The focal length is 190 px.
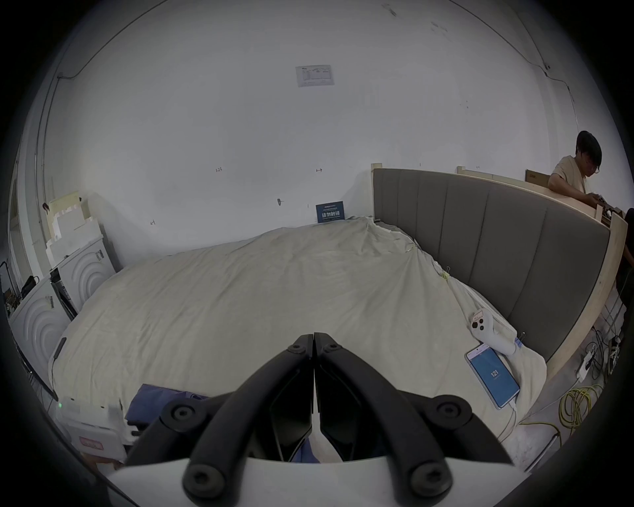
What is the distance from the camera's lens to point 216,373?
324 mm

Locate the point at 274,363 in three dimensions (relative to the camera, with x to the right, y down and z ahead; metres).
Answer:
(-0.019, 0.048, 0.072)

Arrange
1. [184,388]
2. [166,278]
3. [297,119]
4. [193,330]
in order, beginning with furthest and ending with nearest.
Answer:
[297,119] → [166,278] → [193,330] → [184,388]

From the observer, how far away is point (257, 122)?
0.89 meters

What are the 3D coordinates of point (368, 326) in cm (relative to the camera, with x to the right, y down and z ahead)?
(11.6, 16.5, 39.7)

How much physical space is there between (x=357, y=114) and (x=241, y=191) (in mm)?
867

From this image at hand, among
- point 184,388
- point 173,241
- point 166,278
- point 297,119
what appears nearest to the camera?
point 184,388

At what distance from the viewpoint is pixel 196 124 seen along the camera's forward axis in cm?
81.9

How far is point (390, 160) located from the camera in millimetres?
1089

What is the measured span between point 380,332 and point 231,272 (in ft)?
1.98

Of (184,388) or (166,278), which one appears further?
(166,278)

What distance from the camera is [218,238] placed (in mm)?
1147

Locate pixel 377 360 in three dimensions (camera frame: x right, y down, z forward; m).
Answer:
(0.118, 0.211, 0.322)

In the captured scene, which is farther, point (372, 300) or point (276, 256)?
point (276, 256)

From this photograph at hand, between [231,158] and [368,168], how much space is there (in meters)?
0.85

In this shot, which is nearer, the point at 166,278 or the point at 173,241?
the point at 166,278

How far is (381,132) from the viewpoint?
100.3cm

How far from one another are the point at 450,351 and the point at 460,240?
31.0 cm

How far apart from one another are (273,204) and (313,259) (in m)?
0.57

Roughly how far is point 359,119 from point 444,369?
1266 mm

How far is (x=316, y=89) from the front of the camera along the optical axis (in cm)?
84.4

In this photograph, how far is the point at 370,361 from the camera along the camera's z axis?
1.059 ft

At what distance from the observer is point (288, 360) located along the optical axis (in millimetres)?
75
